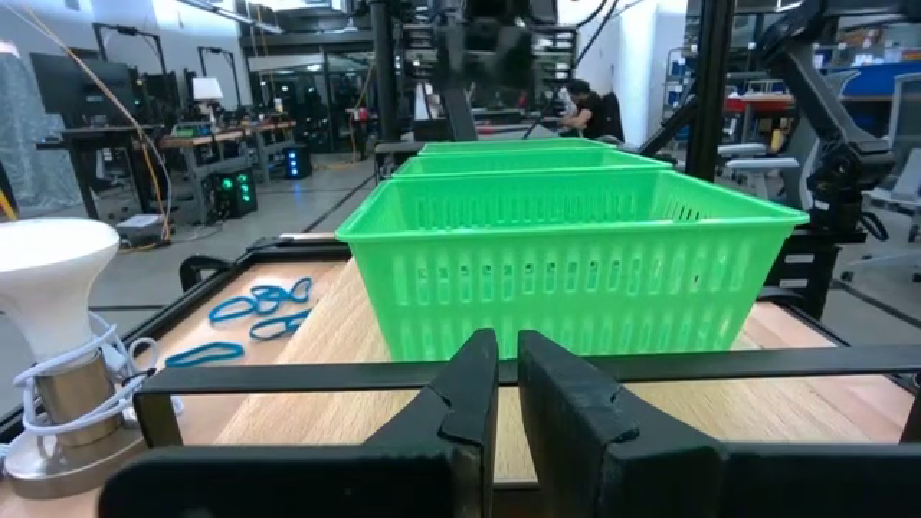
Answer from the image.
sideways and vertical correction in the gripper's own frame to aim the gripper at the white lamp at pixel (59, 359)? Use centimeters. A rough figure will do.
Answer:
28 to the left; 11 down
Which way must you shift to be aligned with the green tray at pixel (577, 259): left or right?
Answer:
right
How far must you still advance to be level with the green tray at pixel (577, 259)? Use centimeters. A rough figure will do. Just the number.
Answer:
12
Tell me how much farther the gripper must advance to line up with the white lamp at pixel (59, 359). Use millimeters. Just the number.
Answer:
166
